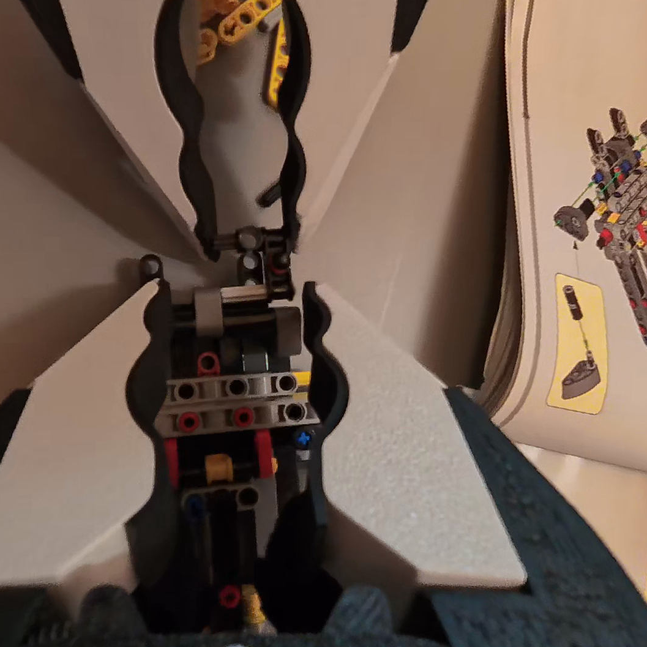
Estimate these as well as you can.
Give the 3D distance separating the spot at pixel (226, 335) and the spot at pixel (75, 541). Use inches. Around 3.7 inches
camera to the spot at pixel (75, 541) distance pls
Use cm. Around 6.1 centimeters
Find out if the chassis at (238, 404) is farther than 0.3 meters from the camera No
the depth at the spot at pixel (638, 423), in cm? Around 19.8 centimeters
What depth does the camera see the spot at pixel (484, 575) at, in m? Around 0.066 meters
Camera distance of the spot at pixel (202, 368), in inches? Around 5.8 inches
